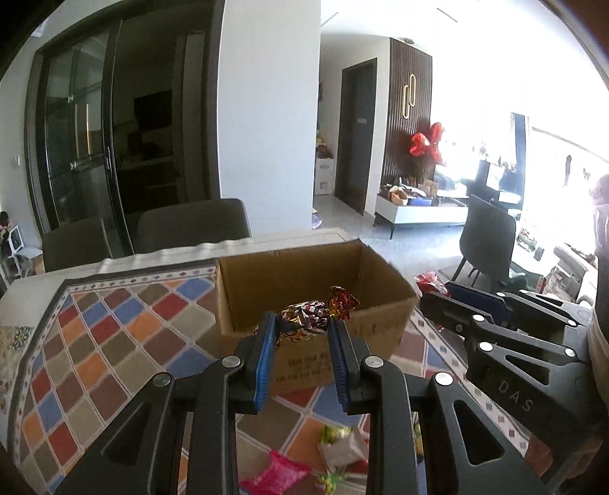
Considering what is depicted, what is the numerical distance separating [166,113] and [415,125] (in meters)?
3.197

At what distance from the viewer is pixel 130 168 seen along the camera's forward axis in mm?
2436

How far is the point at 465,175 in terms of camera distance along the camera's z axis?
105.68 inches

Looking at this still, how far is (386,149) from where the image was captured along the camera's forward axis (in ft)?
7.380

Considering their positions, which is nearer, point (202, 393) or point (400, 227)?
point (202, 393)

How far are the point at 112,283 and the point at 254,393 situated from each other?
63.2cm

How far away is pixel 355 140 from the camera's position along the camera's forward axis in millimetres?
2981

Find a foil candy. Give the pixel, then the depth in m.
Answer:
(308, 316), 0.124 m

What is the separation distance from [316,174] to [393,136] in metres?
1.522

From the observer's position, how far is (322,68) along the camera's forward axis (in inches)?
118.46

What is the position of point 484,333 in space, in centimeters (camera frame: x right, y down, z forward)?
(9.9, 4.0, 9.2)

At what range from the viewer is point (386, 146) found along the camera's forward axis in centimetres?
223.6

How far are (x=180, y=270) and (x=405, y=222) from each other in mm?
2316

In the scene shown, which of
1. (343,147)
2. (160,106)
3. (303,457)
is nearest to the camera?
(303,457)

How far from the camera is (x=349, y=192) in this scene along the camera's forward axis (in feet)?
11.015

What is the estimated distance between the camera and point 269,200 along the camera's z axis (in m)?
1.430

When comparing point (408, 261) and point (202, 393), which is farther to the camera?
point (408, 261)

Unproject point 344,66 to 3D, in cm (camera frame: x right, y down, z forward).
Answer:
(62.6, -278.2, 249.3)
